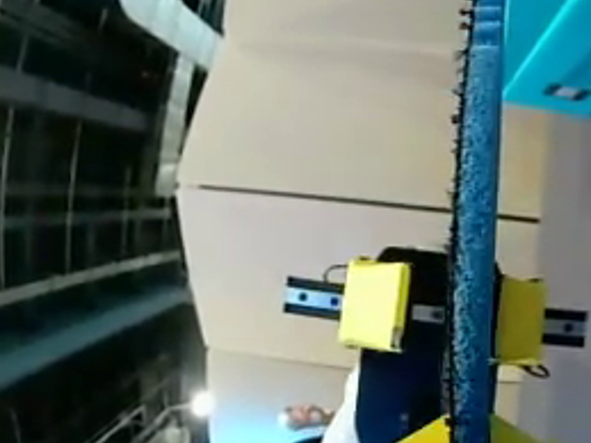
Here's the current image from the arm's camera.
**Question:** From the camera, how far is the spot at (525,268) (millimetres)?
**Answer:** 1547 mm.

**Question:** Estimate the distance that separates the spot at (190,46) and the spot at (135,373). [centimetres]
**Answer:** 424.2 cm.

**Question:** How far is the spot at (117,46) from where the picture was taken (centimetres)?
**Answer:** 551.8 cm.

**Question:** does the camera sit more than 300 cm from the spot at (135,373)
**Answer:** Yep.

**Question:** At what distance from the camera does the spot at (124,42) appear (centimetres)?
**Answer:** 558.4 cm.

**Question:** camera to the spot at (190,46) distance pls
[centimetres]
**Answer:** 602.9 cm.

